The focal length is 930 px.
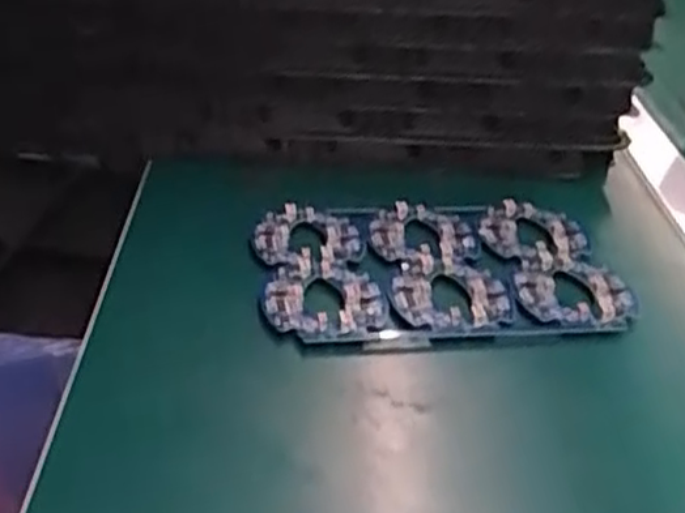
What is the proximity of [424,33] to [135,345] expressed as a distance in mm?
295

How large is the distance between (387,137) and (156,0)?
7.27 inches

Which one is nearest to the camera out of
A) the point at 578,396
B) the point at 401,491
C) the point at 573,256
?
the point at 401,491

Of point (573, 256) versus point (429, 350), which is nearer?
point (429, 350)

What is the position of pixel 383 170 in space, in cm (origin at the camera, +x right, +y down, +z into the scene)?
(2.9, -6.2, 67.3)

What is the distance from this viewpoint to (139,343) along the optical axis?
0.48 metres

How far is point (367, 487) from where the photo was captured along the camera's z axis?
15.54 inches

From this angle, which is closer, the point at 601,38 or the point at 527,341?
the point at 527,341

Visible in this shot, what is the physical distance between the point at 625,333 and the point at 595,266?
6.5cm

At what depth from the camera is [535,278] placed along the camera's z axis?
539 mm

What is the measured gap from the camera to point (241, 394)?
1.450 feet

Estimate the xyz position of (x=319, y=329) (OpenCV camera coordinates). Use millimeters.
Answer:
(-12, 38, 479)

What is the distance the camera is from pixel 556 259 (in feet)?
1.83

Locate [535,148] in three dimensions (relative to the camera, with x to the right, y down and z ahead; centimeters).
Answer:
(13.7, -7.7, 67.0)

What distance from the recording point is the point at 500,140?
26.21 inches

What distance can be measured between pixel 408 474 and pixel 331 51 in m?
0.32

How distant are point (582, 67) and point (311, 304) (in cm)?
27.6

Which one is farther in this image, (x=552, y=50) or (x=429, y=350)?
(x=552, y=50)

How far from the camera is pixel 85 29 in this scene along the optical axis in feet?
1.98

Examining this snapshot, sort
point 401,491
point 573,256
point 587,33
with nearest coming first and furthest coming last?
point 401,491
point 573,256
point 587,33

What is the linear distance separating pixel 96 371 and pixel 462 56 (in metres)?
0.33

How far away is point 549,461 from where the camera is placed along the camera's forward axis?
0.42 m

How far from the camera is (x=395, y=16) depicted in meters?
0.62
